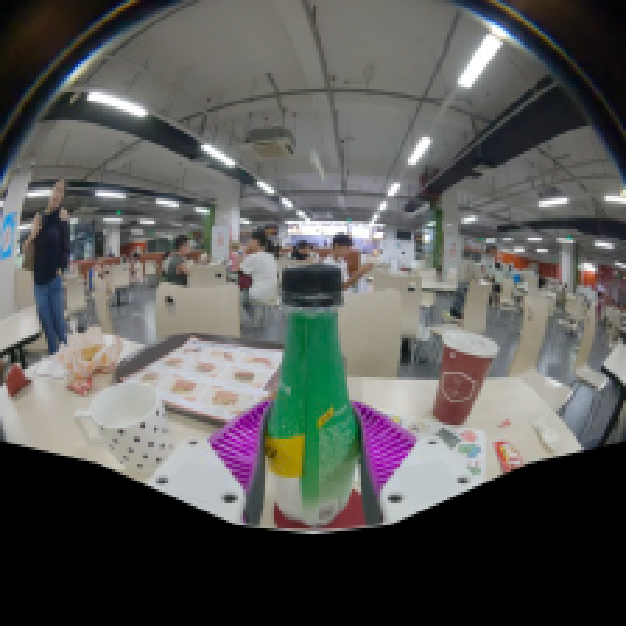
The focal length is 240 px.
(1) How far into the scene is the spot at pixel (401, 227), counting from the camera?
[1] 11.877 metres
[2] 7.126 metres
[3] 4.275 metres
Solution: 2
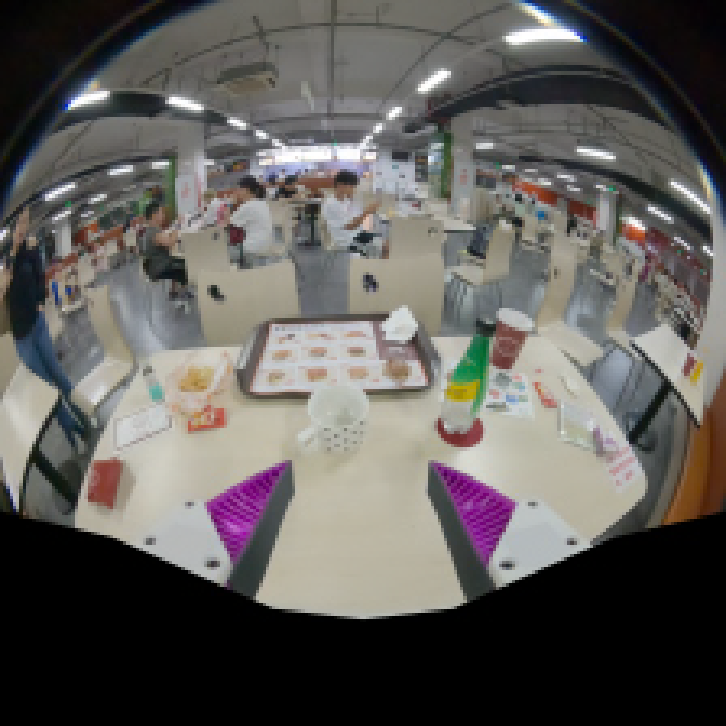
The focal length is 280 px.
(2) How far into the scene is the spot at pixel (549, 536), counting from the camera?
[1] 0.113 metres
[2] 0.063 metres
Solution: 2
